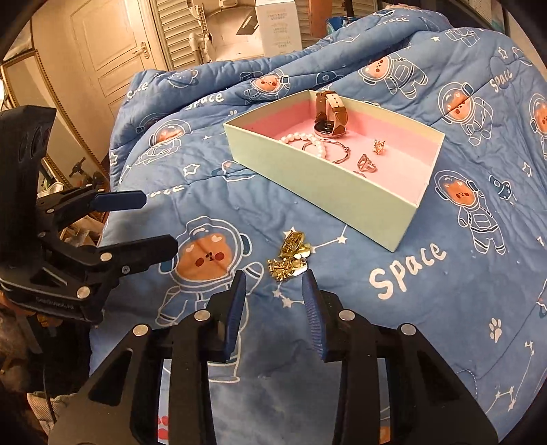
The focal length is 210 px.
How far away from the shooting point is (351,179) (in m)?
0.128

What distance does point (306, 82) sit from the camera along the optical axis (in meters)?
0.308

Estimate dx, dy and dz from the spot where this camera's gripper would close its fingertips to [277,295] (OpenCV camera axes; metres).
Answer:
(0.001, 0.012, 0.002)

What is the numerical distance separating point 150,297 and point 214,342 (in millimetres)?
98

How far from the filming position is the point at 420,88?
214 mm

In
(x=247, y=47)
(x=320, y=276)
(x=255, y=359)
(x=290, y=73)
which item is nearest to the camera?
(x=255, y=359)

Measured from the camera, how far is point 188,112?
306mm

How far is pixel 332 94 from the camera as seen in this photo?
214 mm

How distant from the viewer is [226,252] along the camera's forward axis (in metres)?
0.155

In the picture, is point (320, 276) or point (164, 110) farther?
point (164, 110)

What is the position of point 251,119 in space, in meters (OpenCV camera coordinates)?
(-0.025, -0.118, 0.225)

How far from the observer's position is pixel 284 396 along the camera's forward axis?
8.7cm

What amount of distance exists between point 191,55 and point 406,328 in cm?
156.3

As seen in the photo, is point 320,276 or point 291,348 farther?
point 320,276

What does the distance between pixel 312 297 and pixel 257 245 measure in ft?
0.245

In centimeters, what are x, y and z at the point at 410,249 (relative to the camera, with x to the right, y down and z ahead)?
(10.6, 2.2, 13.6)

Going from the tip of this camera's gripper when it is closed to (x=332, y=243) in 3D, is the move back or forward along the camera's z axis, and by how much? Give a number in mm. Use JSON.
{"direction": "forward", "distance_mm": 23}

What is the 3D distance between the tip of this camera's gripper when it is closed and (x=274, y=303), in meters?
0.017

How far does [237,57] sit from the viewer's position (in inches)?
36.14

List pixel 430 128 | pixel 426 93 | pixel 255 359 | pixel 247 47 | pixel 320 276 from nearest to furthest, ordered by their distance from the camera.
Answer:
pixel 255 359 → pixel 320 276 → pixel 430 128 → pixel 426 93 → pixel 247 47

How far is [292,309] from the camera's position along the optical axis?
0.406 feet

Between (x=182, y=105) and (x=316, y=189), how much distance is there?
32.4 centimetres

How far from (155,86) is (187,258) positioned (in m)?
0.338

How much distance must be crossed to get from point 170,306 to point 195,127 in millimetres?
273

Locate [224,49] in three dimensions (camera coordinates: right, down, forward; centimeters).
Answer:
(-30.1, -105.0, 94.8)

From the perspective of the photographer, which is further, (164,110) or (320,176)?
(164,110)

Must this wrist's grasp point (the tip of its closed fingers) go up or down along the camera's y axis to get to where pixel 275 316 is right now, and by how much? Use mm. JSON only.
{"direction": "down", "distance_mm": 23}
